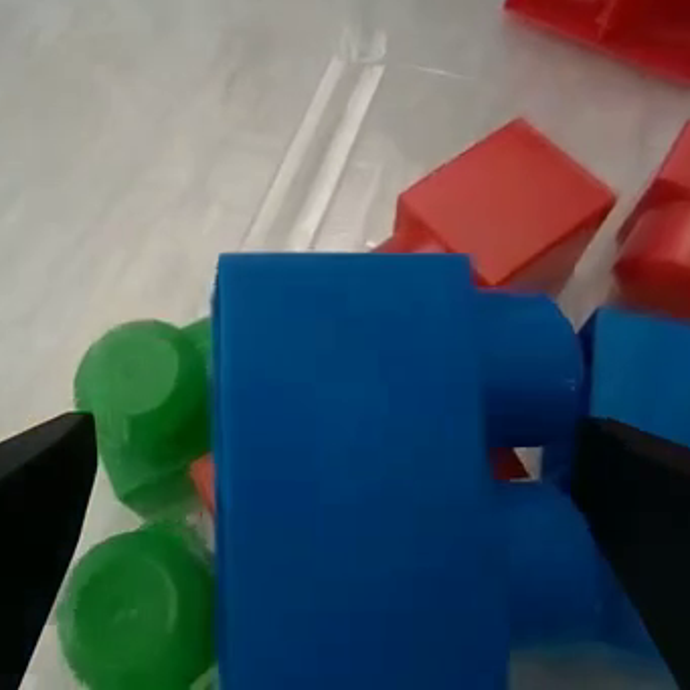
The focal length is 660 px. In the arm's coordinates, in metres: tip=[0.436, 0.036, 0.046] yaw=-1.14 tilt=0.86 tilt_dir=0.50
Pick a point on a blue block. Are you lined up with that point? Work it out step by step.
Blue block: at (383, 448)
Going straight down, the gripper lands at: (317, 446)
Offset right in the image ≈ 0.009 m
Offset up in the image ≈ -0.007 m
Image right, in the arm's axes = (cos(yaw), sin(yaw)) = (cos(-1.14), sin(-1.14)) = (0.418, -0.909)
Image up, in the arm's axes = (-sin(yaw), cos(yaw)) = (0.909, 0.418)
Move = offset right × image right + offset up × image up = 0.009 × (0.418, -0.909) + (-0.007) × (0.909, 0.418) = (-0.003, -0.011) m
Goal = tip + move = (0.436, 0.036) + (-0.003, -0.011) = (0.433, 0.025) m
Distance to move = √((-0.003)² + (-0.011)²) = 0.011 m
Lined up (within 0.02 m)? 0.011 < 0.02, so yes
